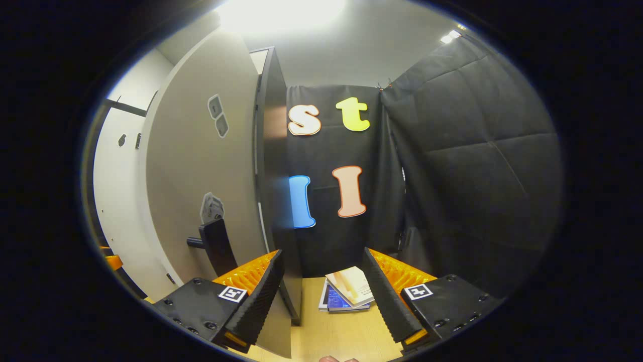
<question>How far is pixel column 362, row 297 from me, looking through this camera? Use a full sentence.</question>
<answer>Relative to the camera, pixel column 362, row 297 sits at a depth of 0.437 m.</answer>
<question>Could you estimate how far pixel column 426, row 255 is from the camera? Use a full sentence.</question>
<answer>In camera coordinates, pixel column 426, row 255 has a depth of 0.644 m.</answer>
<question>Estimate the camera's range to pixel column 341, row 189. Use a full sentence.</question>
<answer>The estimated depth of pixel column 341, row 189 from the camera is 0.849 m.</answer>
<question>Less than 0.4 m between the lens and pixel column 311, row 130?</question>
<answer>Nope</answer>
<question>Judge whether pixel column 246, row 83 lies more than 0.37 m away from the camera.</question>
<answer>Nope</answer>
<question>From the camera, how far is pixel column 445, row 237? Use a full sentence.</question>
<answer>From the lens, pixel column 445, row 237 is about 0.508 m away.</answer>
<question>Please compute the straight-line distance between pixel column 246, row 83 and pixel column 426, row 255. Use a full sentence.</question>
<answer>The straight-line distance between pixel column 246, row 83 and pixel column 426, row 255 is 1.052 m.</answer>
